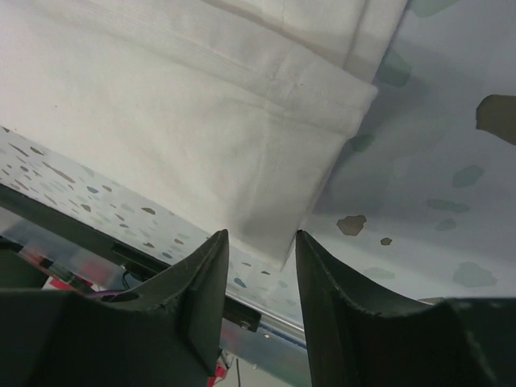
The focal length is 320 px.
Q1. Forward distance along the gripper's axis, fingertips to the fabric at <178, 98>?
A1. Estimated 2.3 centimeters.

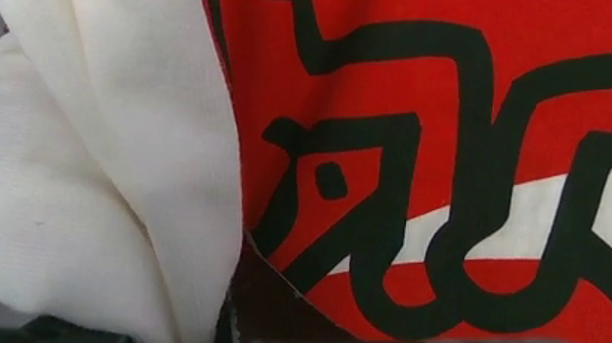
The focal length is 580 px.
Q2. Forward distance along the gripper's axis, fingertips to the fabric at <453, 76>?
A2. Estimated 1.8 centimeters.

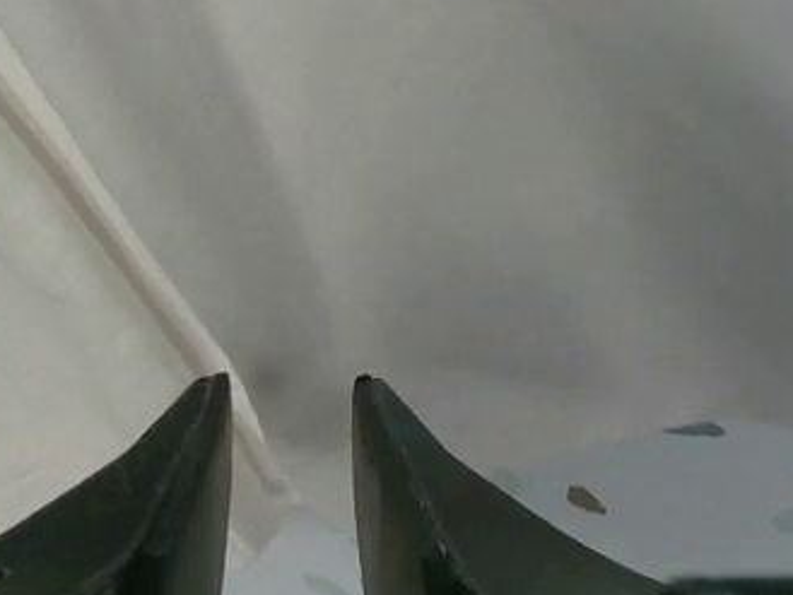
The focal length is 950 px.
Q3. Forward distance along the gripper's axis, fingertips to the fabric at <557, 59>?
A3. Estimated 2.3 centimeters.

